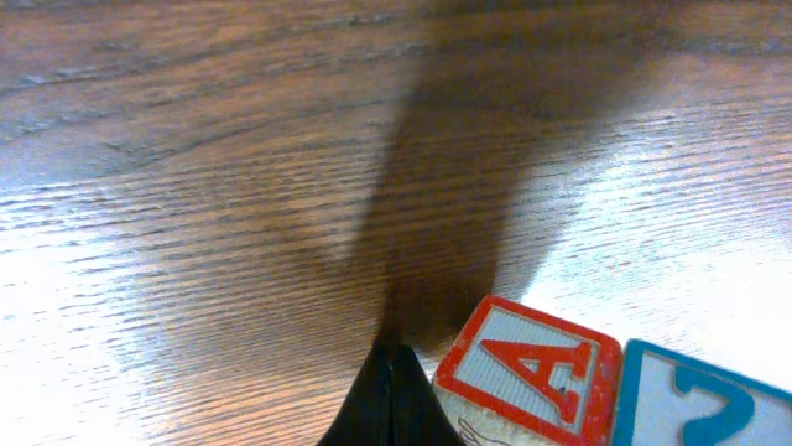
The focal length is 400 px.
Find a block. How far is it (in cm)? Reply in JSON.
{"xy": [524, 383], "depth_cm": 7.8}
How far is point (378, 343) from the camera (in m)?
0.095
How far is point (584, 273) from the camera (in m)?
0.102
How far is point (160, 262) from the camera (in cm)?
7.0
